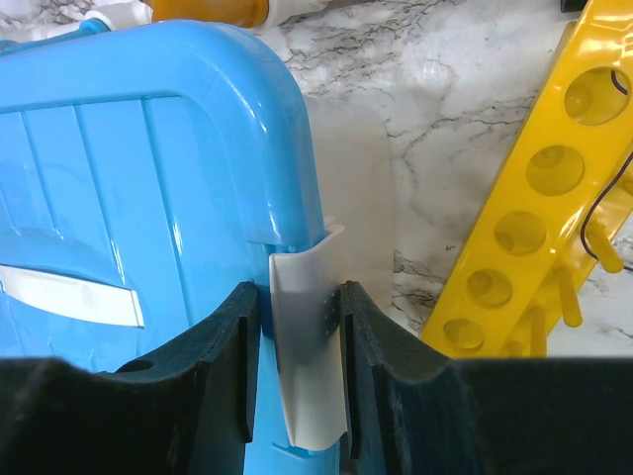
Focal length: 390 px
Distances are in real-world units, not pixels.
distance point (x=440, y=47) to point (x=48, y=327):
12.1 in
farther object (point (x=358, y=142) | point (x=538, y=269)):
point (x=358, y=142)
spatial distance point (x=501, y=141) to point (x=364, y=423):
8.9 in
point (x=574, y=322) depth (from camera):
7.4 in
